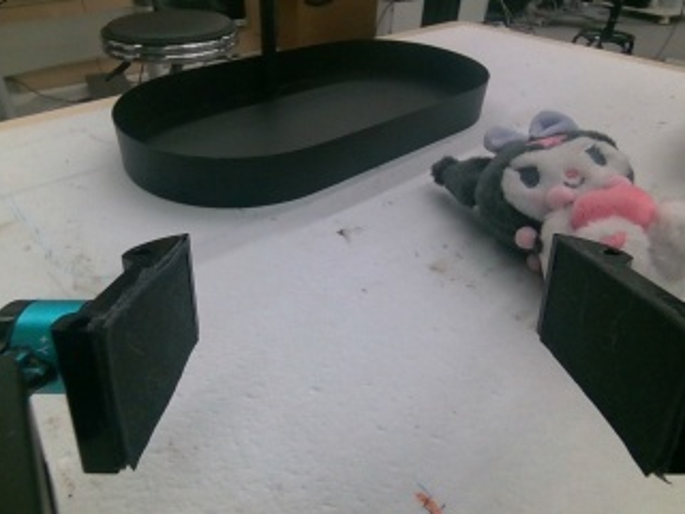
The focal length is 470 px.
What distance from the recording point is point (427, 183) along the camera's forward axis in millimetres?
287

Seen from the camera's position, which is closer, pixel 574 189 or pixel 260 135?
pixel 574 189

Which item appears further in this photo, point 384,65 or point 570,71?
point 570,71

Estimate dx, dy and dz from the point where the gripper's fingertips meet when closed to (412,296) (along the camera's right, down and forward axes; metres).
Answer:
(0.024, 0.010, 0.091)

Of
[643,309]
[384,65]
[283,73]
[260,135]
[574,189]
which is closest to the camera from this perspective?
[643,309]

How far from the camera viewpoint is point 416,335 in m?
0.187

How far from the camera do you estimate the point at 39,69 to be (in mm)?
1676

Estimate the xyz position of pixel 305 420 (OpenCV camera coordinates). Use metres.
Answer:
(-0.013, 0.054, 0.154)

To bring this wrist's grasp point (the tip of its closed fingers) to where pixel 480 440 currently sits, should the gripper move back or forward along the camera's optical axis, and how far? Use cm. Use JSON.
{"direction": "forward", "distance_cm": 3.9}

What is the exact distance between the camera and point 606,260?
0.302 ft

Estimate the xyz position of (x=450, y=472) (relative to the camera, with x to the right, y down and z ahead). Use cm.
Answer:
(3.3, 6.6, 14.3)

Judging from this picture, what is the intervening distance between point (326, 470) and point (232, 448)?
0.100ft

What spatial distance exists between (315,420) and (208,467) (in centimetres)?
3.6

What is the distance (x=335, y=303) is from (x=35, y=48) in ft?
6.318

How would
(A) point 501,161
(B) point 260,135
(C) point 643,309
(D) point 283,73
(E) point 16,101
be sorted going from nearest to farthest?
(C) point 643,309 < (A) point 501,161 < (B) point 260,135 < (D) point 283,73 < (E) point 16,101

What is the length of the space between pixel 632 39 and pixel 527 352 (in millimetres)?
2794

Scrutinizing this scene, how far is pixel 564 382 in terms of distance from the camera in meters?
0.172

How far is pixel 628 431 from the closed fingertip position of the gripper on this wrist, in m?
0.059

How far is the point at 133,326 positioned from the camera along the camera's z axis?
7.4 centimetres

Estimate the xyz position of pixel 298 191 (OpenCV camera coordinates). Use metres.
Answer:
(-0.025, -0.037, 0.262)

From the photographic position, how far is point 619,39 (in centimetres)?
233.3

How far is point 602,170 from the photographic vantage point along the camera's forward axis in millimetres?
200

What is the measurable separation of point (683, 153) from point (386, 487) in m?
0.342

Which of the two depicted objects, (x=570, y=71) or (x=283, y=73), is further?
(x=570, y=71)

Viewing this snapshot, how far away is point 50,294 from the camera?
0.637 feet

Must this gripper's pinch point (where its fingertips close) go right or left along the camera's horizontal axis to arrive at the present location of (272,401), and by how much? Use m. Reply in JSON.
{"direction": "left", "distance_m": 0.030}

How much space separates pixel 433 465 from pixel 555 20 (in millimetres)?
3064
